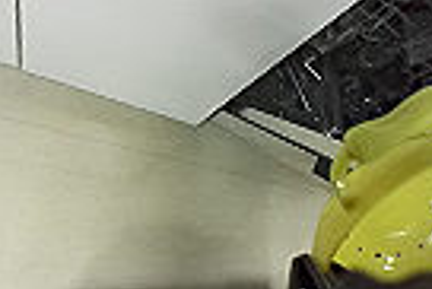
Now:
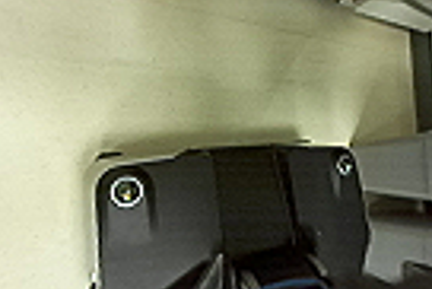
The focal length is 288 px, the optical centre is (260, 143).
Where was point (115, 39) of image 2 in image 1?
[109, 193]
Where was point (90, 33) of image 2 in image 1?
[85, 186]
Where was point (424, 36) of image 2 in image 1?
hidden
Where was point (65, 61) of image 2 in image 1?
[50, 215]
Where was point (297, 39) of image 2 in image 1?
[277, 194]
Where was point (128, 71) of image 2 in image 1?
[114, 226]
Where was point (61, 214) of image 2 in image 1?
out of view
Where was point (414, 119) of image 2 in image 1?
hidden
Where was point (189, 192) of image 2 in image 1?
out of view
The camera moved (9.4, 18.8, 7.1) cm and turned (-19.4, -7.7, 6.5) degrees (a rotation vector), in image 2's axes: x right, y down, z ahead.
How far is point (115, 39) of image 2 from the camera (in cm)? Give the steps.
Same point in image 1: (109, 193)
Lens distortion: small
Corrected for the turn = (109, 193) rotated by (19.4, 7.7, -6.5) degrees = (157, 108)
Disparity in y = 108 - 39 = 69 px
Pixels from centre = 108 - 143 = -35 px
Depth = (focal length × move down - pixels from centre × move ahead) / disparity = (288 × 18.8 - (-35) × 7.1) / 69 = (5414.4 - (-248.5)) / 69 = 5662.9 / 69 = 82.1 cm
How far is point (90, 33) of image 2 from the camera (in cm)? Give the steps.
Same point in image 1: (85, 186)
Lens distortion: small
Corrected for the turn = (85, 186) rotated by (19.4, 7.7, -6.5) degrees = (135, 104)
Disparity in y = 104 - 33 = 71 px
Pixels from centre = 104 - 143 = -39 px
Depth = (focal length × move down - pixels from centre × move ahead) / disparity = (288 × 18.8 - (-39) × 7.1) / 71 = (5414.4 - (-276.9)) / 71 = 5691.3 / 71 = 80.2 cm
